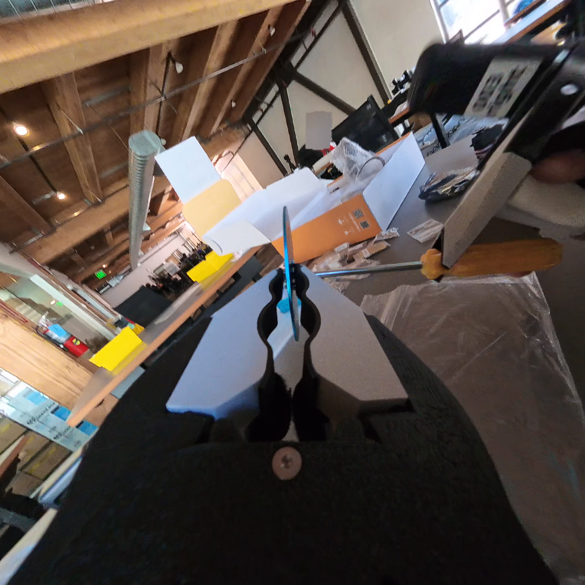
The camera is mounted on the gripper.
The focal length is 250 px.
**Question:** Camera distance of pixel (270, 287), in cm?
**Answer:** 11.3 centimetres.

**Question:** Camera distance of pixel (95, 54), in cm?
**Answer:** 224.6 centimetres.

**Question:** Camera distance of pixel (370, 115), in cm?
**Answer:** 194.6 centimetres.

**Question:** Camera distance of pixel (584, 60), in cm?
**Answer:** 12.7 centimetres.

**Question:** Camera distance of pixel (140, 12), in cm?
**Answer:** 229.7 centimetres.

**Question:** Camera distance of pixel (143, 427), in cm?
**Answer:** 5.9 centimetres.

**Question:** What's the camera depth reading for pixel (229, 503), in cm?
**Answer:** 4.4 centimetres.

